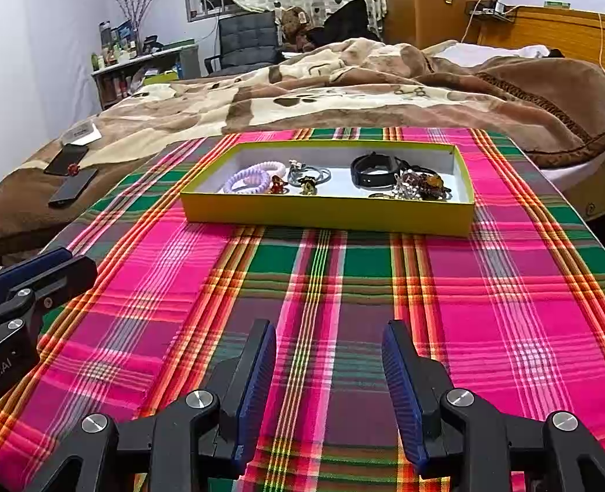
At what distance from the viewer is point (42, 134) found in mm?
1605

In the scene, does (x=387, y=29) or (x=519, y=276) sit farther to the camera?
(x=387, y=29)

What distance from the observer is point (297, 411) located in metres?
0.18

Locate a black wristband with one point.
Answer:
[376, 170]

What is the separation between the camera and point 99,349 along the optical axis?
22.4cm

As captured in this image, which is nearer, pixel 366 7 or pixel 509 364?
pixel 509 364

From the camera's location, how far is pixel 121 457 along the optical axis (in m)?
0.06

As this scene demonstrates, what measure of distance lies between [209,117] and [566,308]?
93.5 centimetres

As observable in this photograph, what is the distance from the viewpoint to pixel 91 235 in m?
0.36

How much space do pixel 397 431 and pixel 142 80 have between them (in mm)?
2733

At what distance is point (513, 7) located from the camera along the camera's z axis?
1.34 metres

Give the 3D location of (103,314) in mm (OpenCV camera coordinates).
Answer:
(-163, 55, 256)

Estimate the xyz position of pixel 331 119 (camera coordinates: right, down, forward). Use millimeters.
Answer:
(67, -298, 809)

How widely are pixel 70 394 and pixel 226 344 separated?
119mm

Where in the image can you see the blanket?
(358, 95)

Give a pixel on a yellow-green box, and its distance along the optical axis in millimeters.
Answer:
[329,217], 312 millimeters

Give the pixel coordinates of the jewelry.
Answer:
(308, 186)

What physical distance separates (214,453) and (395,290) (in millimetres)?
200

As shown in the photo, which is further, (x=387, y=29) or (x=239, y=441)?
(x=387, y=29)

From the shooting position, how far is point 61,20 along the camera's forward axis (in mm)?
1591

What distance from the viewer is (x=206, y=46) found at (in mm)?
2445

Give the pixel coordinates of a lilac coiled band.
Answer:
[248, 182]

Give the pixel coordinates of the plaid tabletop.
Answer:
(504, 293)
